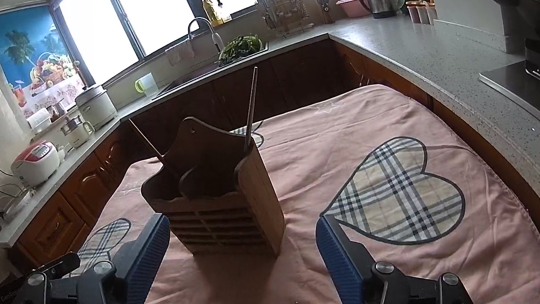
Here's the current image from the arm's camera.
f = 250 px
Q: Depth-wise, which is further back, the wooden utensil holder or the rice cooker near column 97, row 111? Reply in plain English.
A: It would be the rice cooker.
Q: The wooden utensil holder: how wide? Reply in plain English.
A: Probably around 19.2 cm.
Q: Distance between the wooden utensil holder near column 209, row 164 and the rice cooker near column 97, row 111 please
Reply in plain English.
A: The distance is about 167.9 cm.
